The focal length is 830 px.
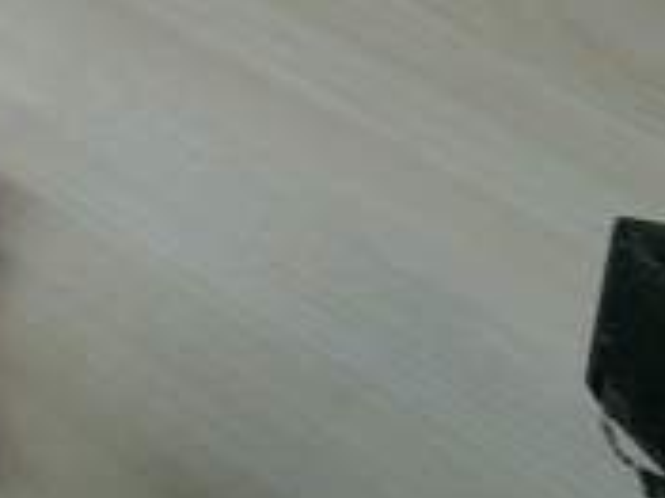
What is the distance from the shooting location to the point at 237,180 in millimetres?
187

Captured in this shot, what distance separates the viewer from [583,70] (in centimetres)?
21.5

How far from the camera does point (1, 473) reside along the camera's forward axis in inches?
6.01

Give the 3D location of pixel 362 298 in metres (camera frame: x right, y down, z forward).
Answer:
(0.006, 0.010, 0.181)

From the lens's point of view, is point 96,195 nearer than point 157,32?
Yes

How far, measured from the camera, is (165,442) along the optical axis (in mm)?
161

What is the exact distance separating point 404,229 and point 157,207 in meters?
0.055

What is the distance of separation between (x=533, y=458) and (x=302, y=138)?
8.3cm

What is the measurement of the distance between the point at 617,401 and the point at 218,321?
92 millimetres

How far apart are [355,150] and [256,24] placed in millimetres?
43

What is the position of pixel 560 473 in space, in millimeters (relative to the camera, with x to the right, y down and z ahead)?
(42, 43, 173)

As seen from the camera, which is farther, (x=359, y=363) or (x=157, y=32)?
(x=157, y=32)

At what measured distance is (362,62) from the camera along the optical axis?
206mm

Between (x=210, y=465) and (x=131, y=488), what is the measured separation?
0.052ft

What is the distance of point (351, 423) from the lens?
0.555 ft

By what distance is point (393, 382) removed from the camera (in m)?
0.174

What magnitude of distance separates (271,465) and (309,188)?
0.062 meters

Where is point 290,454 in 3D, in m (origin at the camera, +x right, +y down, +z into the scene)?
(-0.009, 0.040, 0.165)

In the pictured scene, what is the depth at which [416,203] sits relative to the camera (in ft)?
0.631

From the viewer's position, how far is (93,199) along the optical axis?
7.06 inches

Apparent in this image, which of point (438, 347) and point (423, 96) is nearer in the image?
point (438, 347)
